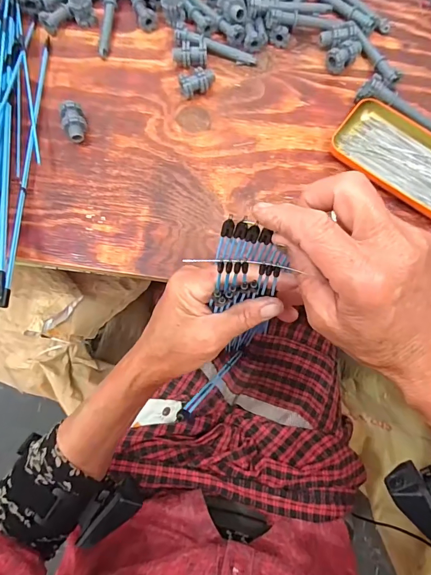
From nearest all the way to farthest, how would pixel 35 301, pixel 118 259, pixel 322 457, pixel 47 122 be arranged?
pixel 118 259 → pixel 47 122 → pixel 322 457 → pixel 35 301

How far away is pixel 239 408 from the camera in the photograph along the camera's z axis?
21.73 inches

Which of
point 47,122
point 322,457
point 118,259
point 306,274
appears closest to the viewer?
point 306,274

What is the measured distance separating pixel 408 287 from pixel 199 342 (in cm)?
14.6

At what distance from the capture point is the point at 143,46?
0.45 meters

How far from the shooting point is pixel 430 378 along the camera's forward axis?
0.23 metres

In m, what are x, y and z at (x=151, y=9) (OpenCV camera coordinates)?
(-0.073, -0.323, 0.454)

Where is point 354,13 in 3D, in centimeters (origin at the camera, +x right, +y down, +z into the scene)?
(16.1, -31.6, 44.2)

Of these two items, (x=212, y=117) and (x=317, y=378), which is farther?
(x=317, y=378)

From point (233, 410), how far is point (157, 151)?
1.170 ft

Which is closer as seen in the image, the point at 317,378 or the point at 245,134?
the point at 245,134

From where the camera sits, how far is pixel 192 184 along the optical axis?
404 millimetres

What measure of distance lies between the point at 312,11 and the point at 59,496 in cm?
55.8

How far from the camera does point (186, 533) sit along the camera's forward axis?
426 mm

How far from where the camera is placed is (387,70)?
0.42m

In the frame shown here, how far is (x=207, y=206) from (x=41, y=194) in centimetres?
17.3

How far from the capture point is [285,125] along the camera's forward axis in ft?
1.38

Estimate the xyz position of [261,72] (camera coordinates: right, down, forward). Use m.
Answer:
(0.053, -0.245, 0.439)

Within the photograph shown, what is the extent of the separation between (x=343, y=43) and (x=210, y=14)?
0.514 ft

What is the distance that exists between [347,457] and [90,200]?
0.46m

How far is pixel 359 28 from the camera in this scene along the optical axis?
43.5 cm

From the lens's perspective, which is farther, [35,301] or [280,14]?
[35,301]

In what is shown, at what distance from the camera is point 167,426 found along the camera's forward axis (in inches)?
19.78
